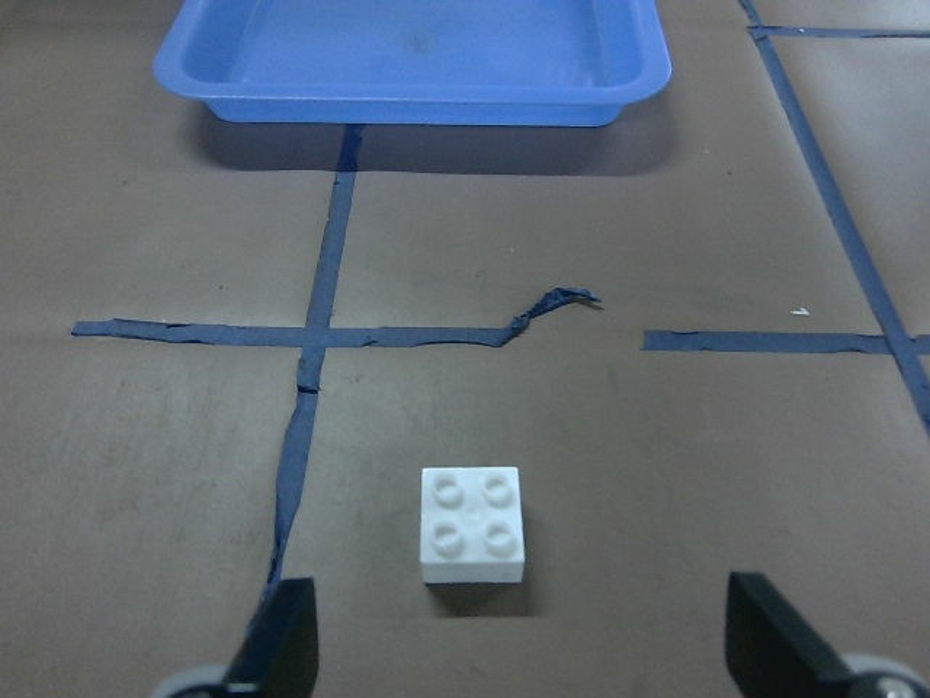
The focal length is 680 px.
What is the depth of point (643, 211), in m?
0.323
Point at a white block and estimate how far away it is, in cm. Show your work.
Position in the image: (470, 505)
Opposite edges: (472, 468), (472, 582)
Apparent span = 582 − 468 = 114 px
True span ≈ 3.5 cm
Depth = focal length × true span ÷ apparent span = 680 × 3.5 ÷ 114 = 20.9 cm
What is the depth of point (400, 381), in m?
0.267
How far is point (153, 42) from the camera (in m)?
0.414
